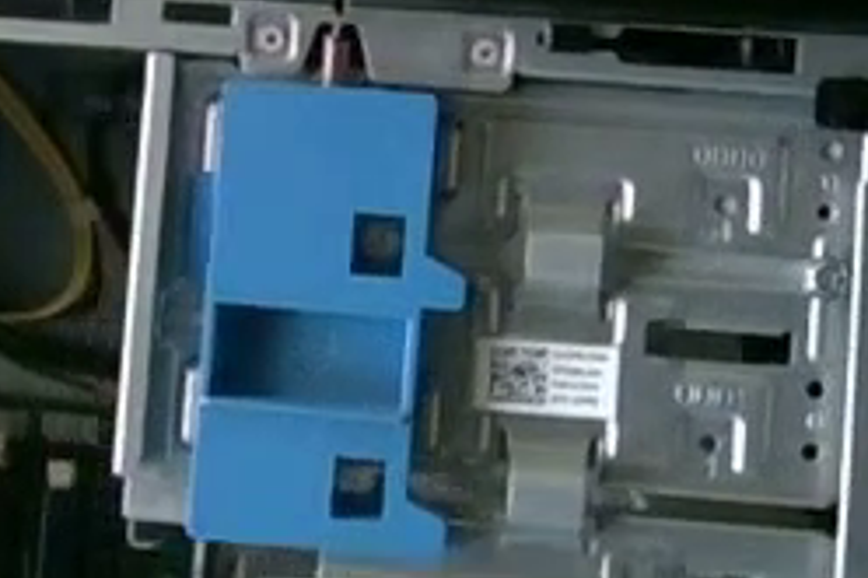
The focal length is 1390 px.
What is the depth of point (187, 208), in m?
0.26
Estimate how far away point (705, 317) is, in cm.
24.8
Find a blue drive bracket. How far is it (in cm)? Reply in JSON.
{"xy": [323, 289], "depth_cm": 24.5}
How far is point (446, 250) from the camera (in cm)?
25.0
